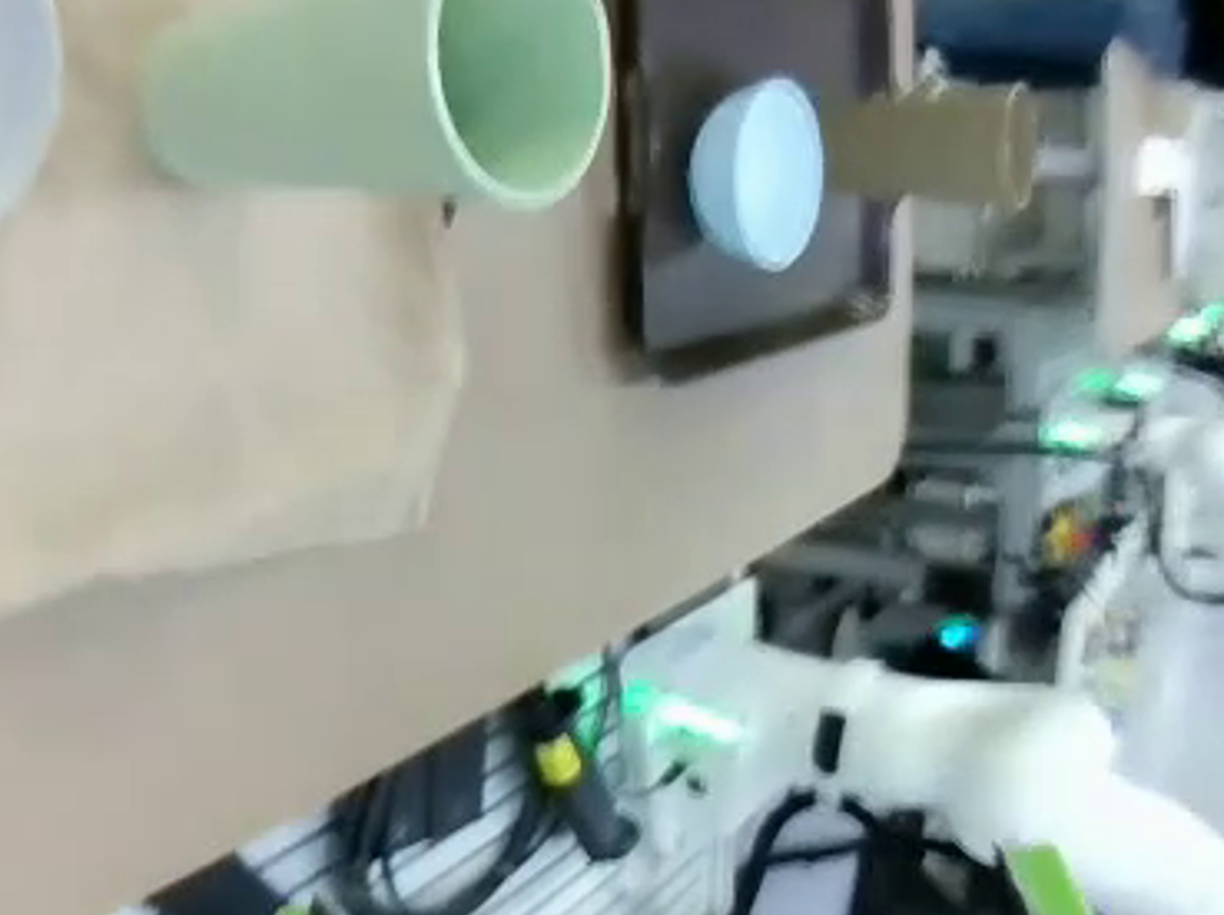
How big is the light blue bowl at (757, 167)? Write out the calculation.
Actual span: about 11.1 cm
Opposite edges: (757, 84), (757, 266)
Span in the image = 266 - 84 = 182 px
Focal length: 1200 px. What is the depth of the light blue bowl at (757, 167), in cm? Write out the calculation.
Distance = focal length * actual span / span in the image = 1200 * 11.1 / 182 = 73.2 cm
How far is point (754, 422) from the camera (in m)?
0.890
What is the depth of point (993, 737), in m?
0.909
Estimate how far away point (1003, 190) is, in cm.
74.9
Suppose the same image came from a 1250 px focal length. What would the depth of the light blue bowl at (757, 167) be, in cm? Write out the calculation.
Distance = focal length * actual span / span in the image = 1250 * 11.1 / 182 = 76.2 cm
